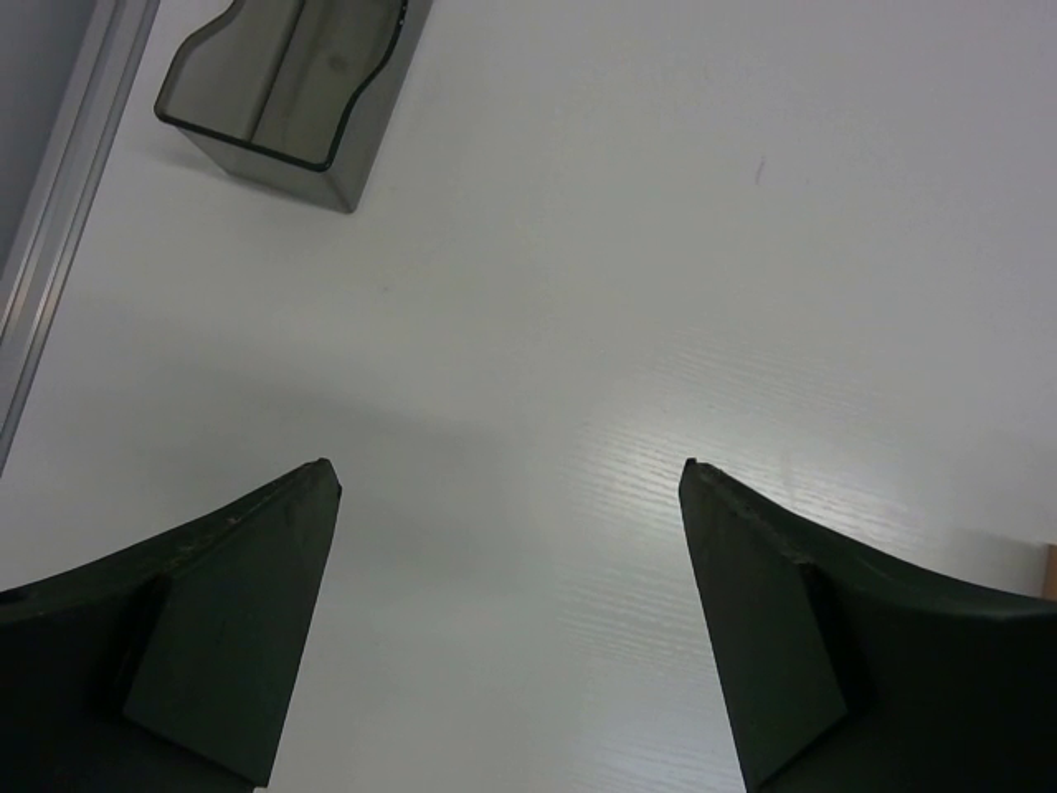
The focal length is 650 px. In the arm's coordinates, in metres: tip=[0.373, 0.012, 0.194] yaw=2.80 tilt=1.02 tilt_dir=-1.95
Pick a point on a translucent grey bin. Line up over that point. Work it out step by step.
Translucent grey bin: at (284, 90)
Going straight down, the gripper lands at: (497, 485)
Offset right in the picture ≈ -0.113 m
Offset up in the picture ≈ 0.210 m
Picture right, in the arm's axes = (cos(yaw), sin(yaw)) = (cos(2.80), sin(2.80)) = (-0.942, 0.335)
Picture up, in the arm's axes = (-sin(yaw), cos(yaw)) = (-0.335, -0.942)
Move = offset right × picture right + offset up × picture up = -0.113 × (-0.942, 0.335) + 0.210 × (-0.335, -0.942) = (0.036, -0.236) m
Target = tip + move = (0.373, 0.012) + (0.036, -0.236) = (0.409, -0.224) m
Distance to move = √(0.036² + (-0.236)²) = 0.239 m
Lined up before the move (within 0.02 m)? 0.239 ≥ 0.02, so no
